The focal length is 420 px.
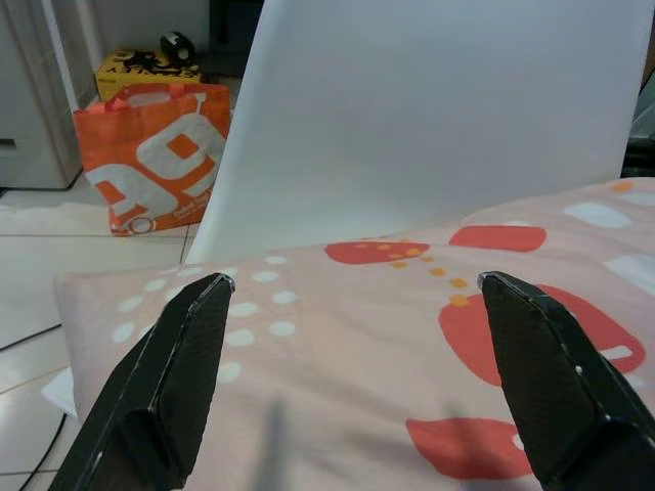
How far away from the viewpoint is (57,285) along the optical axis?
0.282 m

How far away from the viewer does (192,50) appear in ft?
3.742

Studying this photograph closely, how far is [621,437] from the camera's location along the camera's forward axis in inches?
2.59

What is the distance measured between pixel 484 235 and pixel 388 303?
0.387 ft

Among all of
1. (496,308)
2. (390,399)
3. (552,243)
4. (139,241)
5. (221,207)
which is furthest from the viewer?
(139,241)

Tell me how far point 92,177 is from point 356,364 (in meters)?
0.908

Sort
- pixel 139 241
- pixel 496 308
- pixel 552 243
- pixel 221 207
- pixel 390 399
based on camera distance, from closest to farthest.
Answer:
pixel 496 308 → pixel 390 399 → pixel 552 243 → pixel 221 207 → pixel 139 241

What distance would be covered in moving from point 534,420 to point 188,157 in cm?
99.5

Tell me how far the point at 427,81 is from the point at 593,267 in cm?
20.4

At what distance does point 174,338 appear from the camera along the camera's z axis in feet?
0.255

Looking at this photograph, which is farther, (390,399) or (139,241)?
(139,241)

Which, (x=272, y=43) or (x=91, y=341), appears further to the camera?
(x=272, y=43)

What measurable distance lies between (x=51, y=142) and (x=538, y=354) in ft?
4.052

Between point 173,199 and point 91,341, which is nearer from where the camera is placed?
point 91,341

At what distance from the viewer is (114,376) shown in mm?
73

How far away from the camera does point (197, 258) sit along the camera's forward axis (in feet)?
1.305

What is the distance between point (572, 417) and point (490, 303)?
0.128 feet

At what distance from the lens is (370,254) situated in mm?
293

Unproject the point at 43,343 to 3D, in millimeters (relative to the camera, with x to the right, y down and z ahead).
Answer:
(-554, 190, 808)

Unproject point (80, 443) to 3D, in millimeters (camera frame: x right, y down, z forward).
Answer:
(-37, 30, 62)

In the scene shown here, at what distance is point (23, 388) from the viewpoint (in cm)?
74.1

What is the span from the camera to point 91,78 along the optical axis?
118.2cm

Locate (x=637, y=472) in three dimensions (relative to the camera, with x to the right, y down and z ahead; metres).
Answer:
(0.048, 0.035, 0.065)
